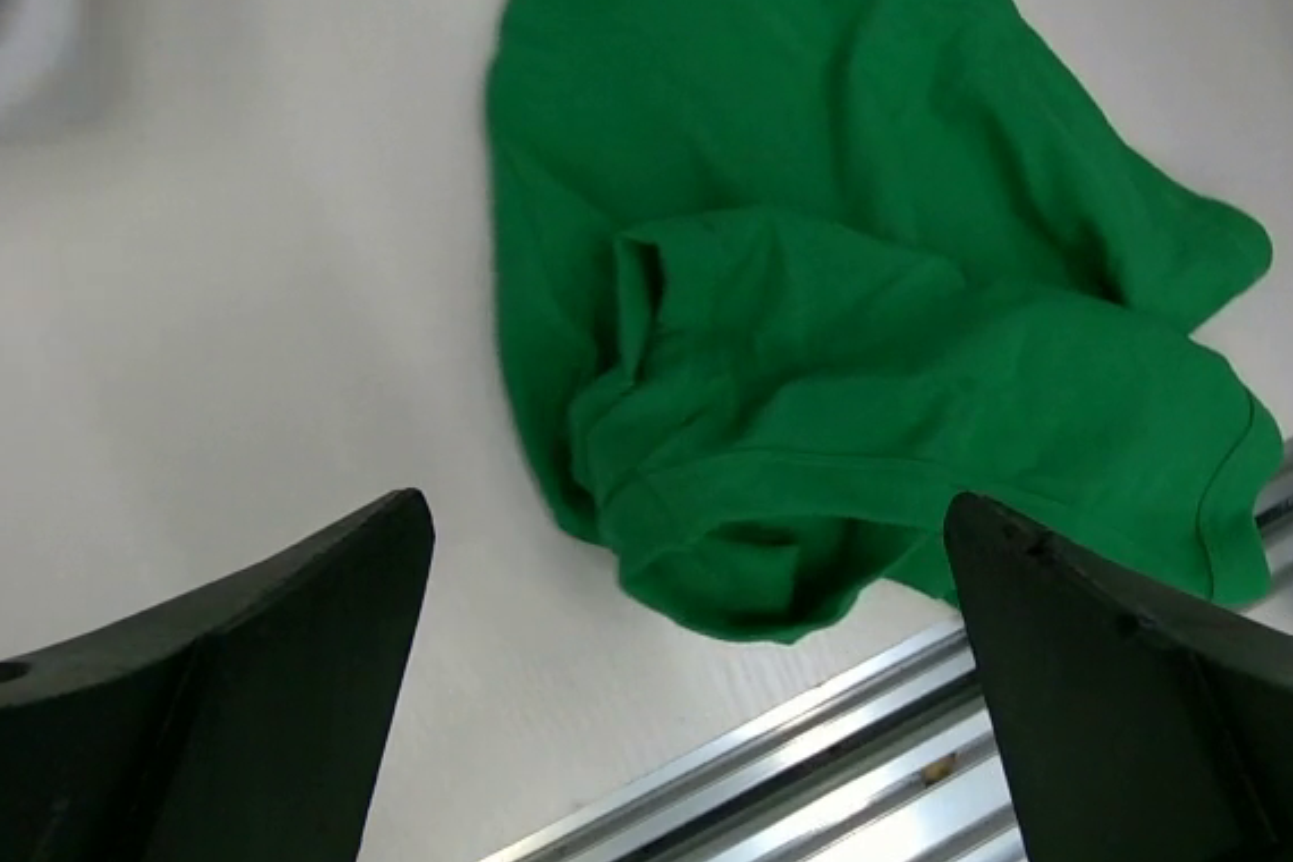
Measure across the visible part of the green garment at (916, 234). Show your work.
Real size ≈ 30.4 cm
Opposite edges: (498, 256), (1248, 218)
Size in pixels = √((1248 - 498)² + (256 - 218)²) = 751 px
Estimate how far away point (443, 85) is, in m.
0.335
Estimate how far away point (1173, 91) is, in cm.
39.2
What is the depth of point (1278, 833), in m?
0.068
